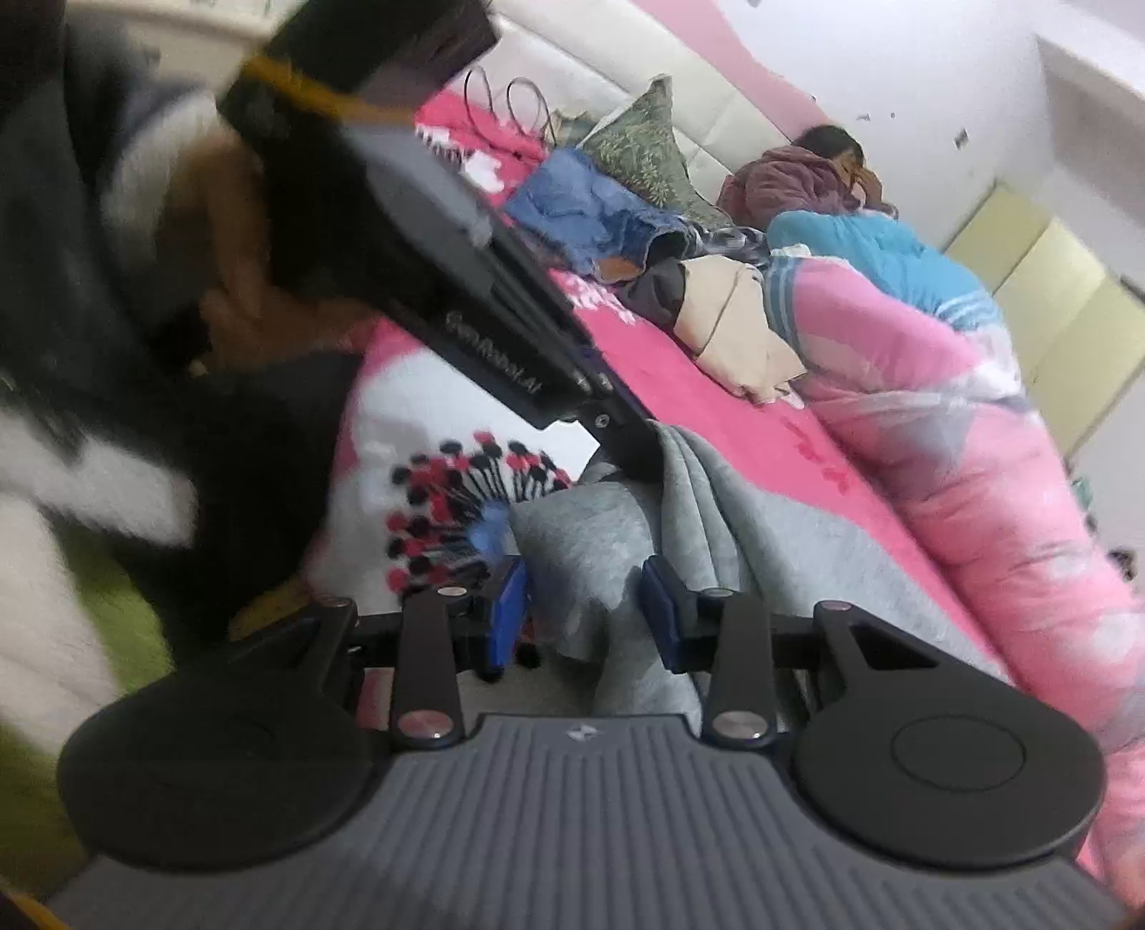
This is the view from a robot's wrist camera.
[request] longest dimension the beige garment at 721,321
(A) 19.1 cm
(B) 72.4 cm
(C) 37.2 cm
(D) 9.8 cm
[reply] A
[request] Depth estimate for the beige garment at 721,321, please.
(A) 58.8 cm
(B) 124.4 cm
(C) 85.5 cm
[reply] A
